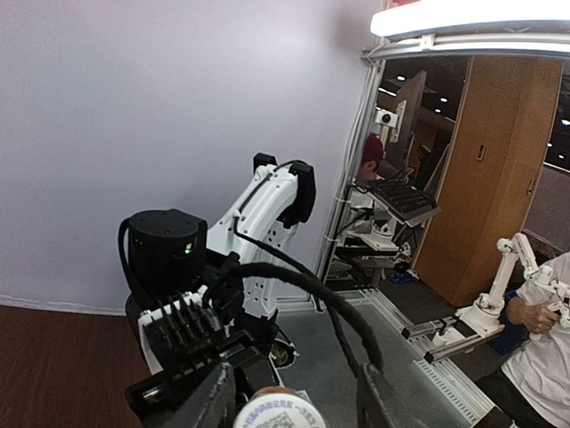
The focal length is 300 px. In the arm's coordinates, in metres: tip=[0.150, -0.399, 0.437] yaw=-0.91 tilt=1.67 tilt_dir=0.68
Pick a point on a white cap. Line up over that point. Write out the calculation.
White cap: pixel (286, 410)
Where the gripper would land: below the picture
Error right in the picture ≈ -0.004 m
Error up in the picture ≈ -0.016 m (measured parallel to the ground, though from here the point appears above the landing spot)
Picture right, in the arm's axes = (cos(yaw), sin(yaw)) = (cos(-0.91), sin(-0.91)) = (0.614, -0.790)
Picture up, in the arm's axes = (-sin(yaw), cos(yaw)) = (0.790, 0.614)
Move = error right × picture right + error up × picture up = -0.004 × (0.614, -0.790) + (-0.016) × (0.790, 0.614) = (-0.015, -0.007) m
Goal = tip + move = (0.150, -0.399) + (-0.015, -0.007) = (0.135, -0.406) m
Length of the move = √((-0.015)² + (-0.007)²) = 0.017 m
Lined up before moving (within 0.02 m)? 0.017 < 0.02, so yes
